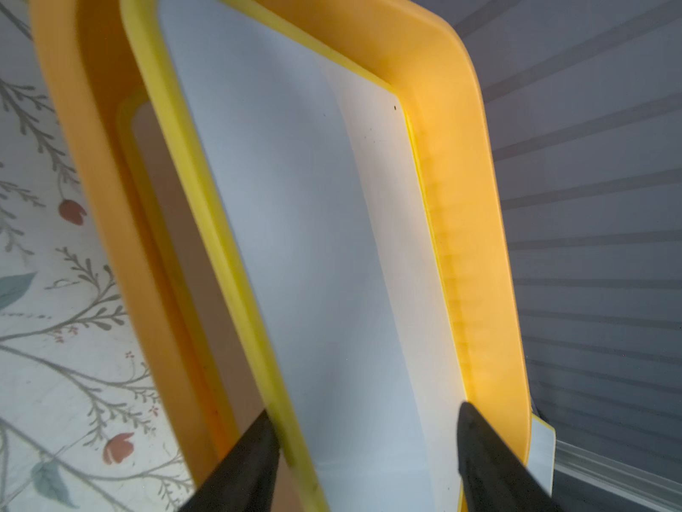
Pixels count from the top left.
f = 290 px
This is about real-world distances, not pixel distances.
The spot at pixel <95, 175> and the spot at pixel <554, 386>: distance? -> The straight-line distance between the spot at pixel <95, 175> and the spot at pixel <554, 386> is 59.8 cm.
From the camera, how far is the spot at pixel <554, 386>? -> The z-distance from the camera to the spot at pixel <554, 386> is 44.5 cm.
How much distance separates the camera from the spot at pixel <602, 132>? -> The spot at pixel <602, 132> sits 22.2 cm from the camera.
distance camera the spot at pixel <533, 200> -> The camera sees the spot at pixel <533, 200> at a depth of 29.0 cm.
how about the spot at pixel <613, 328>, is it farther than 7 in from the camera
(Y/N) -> Y.
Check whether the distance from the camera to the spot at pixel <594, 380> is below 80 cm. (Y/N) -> Y.
